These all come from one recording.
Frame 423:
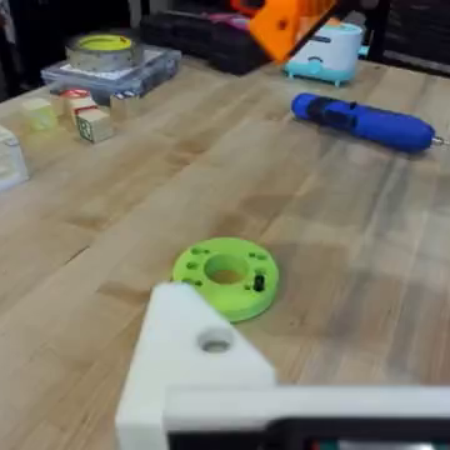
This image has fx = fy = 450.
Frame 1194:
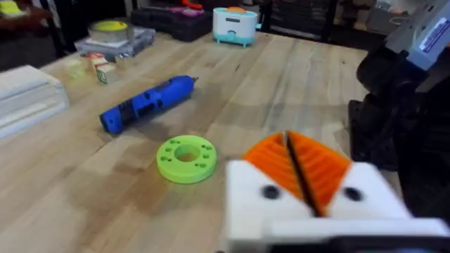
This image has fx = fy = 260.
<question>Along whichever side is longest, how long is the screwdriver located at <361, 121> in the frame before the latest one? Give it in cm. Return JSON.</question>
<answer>{"value_cm": 22.8}</answer>
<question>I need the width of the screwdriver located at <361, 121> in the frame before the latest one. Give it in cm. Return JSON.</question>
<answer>{"value_cm": 4.3}</answer>
